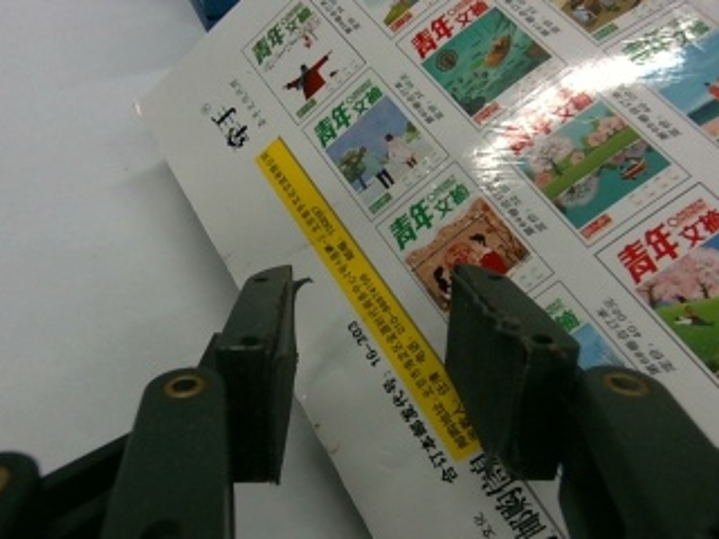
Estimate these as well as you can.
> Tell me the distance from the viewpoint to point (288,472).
12.4 cm.
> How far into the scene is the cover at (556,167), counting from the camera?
12.6 cm.
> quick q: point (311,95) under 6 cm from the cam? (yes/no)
No.
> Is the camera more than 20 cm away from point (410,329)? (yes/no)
No.
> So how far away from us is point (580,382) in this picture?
7.1 cm.
